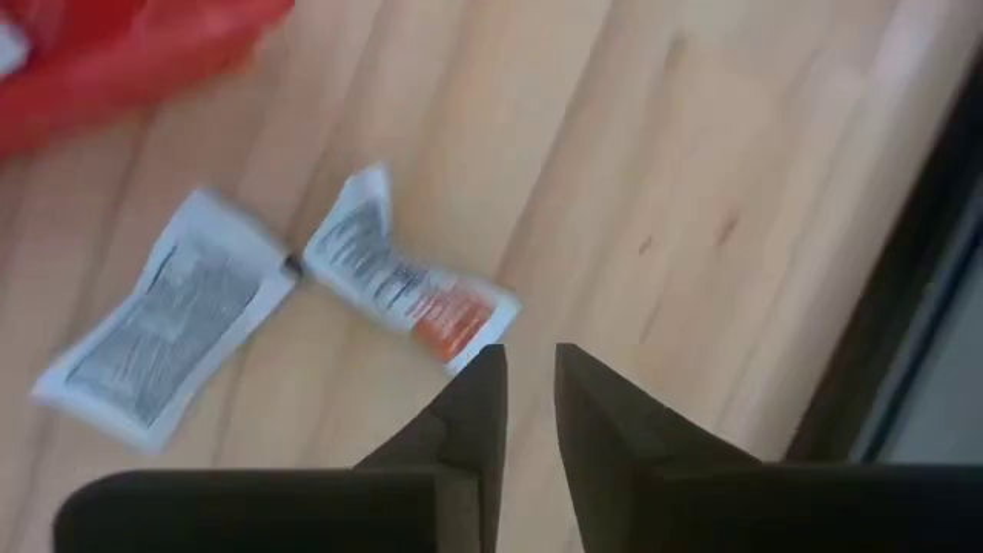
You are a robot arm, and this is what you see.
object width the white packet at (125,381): 2.6 cm
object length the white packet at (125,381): 6.4 cm
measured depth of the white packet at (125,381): 12.1 cm
